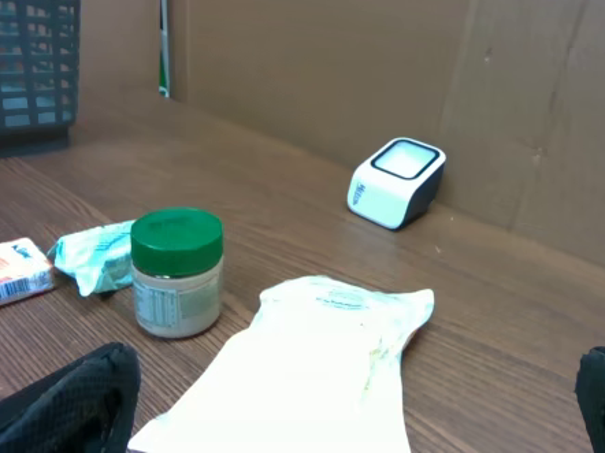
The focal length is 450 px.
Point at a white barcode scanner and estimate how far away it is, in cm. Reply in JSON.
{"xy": [397, 177], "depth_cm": 57.5}
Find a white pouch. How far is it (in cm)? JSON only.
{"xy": [297, 390], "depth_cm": 29.0}
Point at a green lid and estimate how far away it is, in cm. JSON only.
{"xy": [175, 233], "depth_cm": 32.8}
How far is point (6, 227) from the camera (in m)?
0.442
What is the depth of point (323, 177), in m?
0.710
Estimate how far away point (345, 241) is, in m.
0.529
